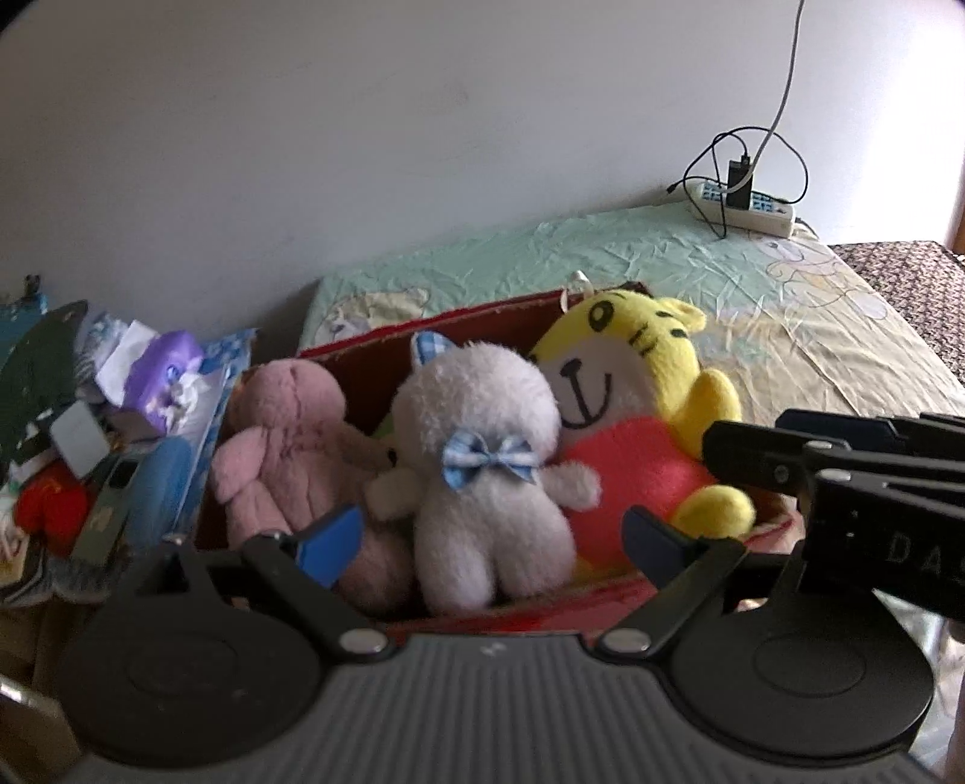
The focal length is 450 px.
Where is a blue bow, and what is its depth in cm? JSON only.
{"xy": [490, 456], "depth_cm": 18.0}
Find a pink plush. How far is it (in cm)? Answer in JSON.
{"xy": [284, 447], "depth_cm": 20.0}
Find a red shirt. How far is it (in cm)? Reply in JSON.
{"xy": [635, 477], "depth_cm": 19.2}
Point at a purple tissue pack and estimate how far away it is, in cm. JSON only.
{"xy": [163, 374], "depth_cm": 45.4}
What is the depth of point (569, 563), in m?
0.174
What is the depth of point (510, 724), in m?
0.044
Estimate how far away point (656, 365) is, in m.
0.206
